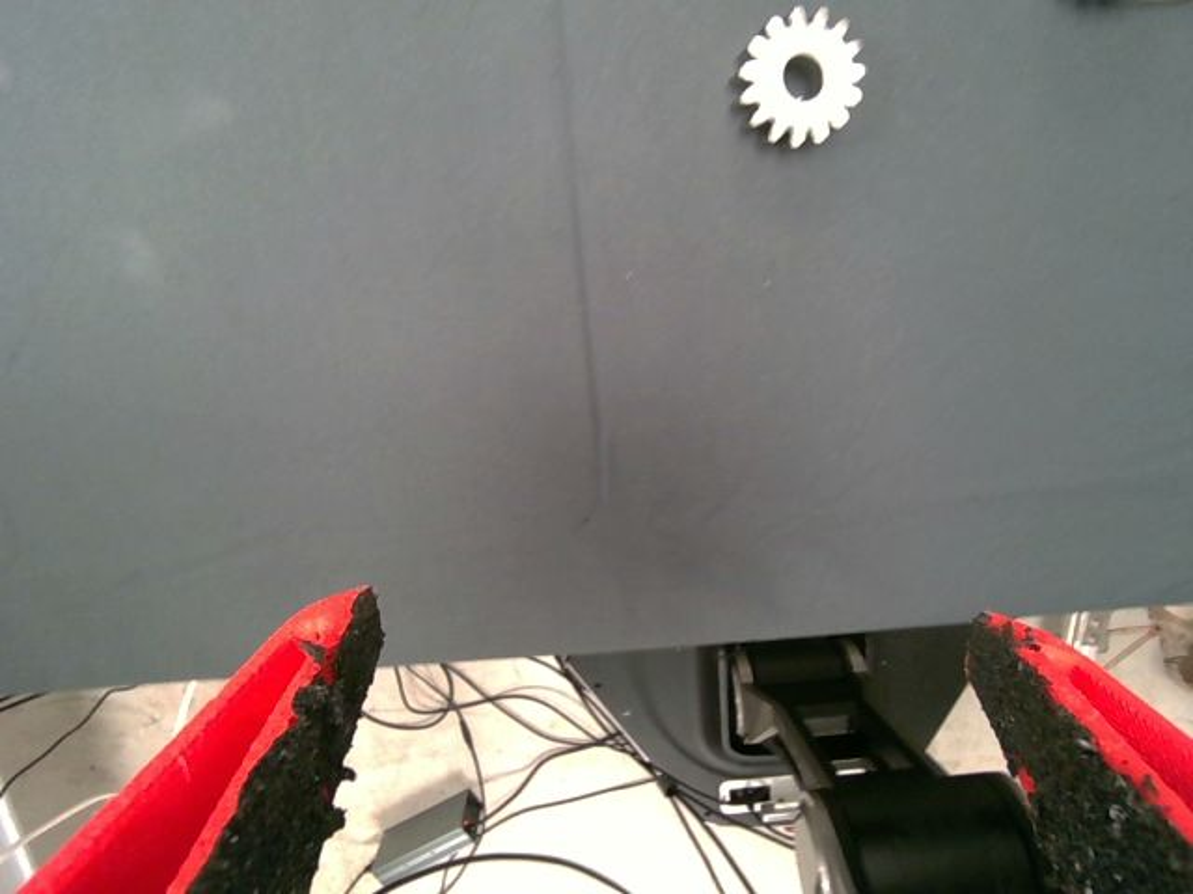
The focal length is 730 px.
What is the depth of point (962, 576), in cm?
33.4
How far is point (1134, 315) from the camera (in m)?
0.299
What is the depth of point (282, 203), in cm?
27.8
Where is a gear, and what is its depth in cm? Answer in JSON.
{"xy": [806, 41], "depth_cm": 25.8}
